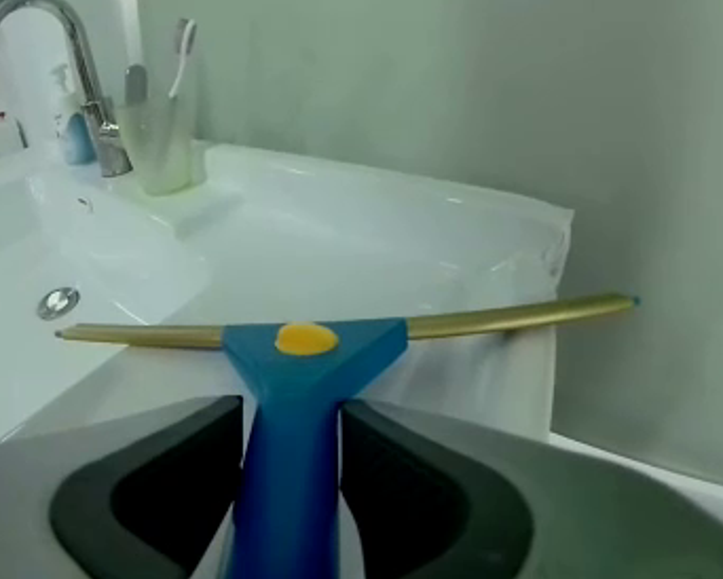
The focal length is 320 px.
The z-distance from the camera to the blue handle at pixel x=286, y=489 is 8.6 cm.
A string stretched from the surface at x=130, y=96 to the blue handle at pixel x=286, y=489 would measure 41.3 cm.
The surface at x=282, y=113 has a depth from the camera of 38.6 cm.
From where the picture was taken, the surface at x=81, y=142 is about 34.1 cm away.
